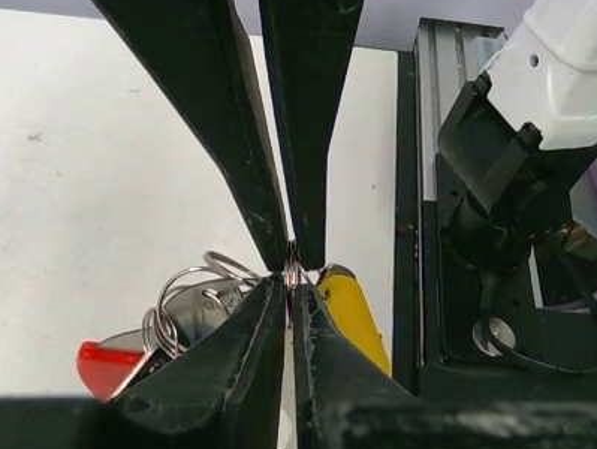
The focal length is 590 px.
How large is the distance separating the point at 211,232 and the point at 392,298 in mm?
148

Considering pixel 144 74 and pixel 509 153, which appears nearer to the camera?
pixel 509 153

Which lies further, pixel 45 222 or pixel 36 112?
pixel 36 112

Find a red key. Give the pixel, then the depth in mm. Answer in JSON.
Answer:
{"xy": [108, 361], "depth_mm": 170}

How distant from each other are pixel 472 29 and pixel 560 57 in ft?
1.219

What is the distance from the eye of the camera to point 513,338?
40.9cm

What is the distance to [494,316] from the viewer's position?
0.418 m

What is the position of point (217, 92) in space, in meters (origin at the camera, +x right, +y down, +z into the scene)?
(-0.015, -0.025, 0.111)

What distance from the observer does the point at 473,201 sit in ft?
1.342

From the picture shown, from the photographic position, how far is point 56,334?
40.2 centimetres

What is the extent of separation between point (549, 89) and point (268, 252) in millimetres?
230

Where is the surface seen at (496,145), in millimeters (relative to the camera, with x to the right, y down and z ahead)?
(117, -46, 346)

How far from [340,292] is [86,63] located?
19.90 inches

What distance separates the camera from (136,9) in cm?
9.5

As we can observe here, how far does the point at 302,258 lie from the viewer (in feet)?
0.483

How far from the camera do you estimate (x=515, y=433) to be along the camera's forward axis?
3.2 cm

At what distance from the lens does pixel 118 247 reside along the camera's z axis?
44.9 centimetres

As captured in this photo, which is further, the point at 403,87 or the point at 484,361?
the point at 403,87
